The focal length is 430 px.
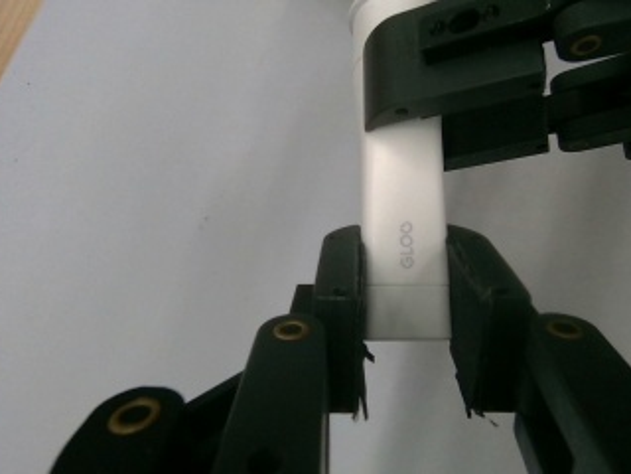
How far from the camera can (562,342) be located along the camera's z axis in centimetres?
6.1

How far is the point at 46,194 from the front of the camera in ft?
0.910

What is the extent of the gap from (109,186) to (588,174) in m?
0.275

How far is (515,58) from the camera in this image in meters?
0.075

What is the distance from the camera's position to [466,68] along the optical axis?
0.242 ft

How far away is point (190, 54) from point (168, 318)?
0.165m

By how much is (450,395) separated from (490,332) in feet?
0.523

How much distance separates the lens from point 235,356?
23.4cm

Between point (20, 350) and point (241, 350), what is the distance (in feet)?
0.426

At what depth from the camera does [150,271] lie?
0.254m

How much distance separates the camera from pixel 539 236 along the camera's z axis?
8.46 inches

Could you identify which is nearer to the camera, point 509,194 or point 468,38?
point 468,38

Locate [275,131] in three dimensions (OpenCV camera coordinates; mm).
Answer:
(-23, -62, 257)

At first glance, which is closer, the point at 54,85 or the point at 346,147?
the point at 346,147

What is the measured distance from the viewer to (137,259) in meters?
0.257

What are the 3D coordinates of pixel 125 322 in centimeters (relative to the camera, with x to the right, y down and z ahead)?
(-10.6, 4.8, 25.0)

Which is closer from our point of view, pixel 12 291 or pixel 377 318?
pixel 377 318
